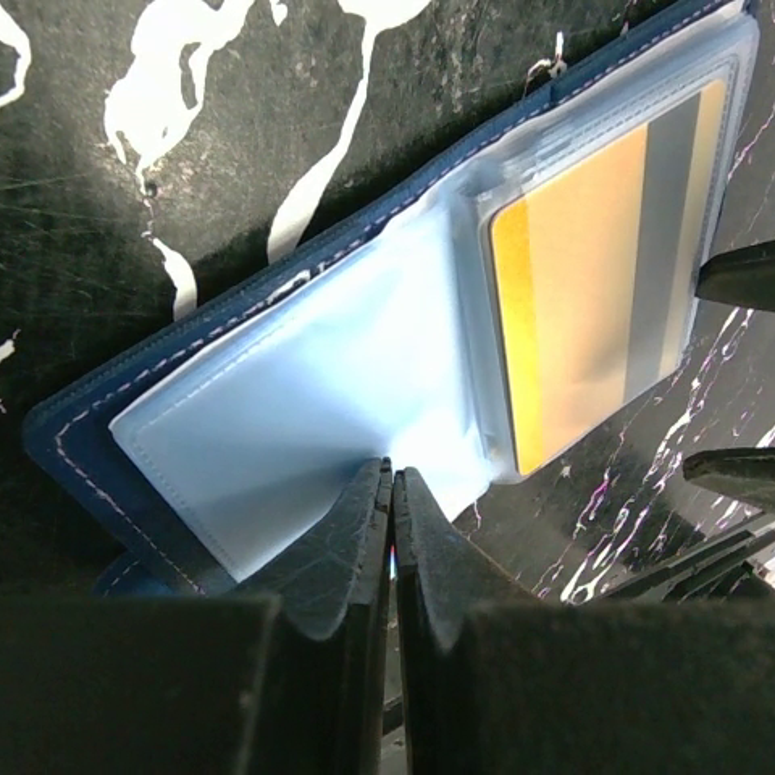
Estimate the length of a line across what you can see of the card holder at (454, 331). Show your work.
True size ≈ 13.7 cm
Edge pixels: (125, 541), (728, 157)
Size in the image = √((728 - 125)² + (541 - 157)²) = 715 px
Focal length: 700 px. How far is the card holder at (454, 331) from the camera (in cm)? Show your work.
Depth = focal length · true size / size in the image = 700 · 13.7 / 715 = 13.4 cm
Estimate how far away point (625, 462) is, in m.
0.262
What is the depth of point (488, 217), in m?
0.116
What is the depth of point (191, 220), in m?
0.096
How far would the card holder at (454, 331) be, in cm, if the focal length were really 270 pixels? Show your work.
Depth = focal length · true size / size in the image = 270 · 13.7 / 715 = 5.2 cm
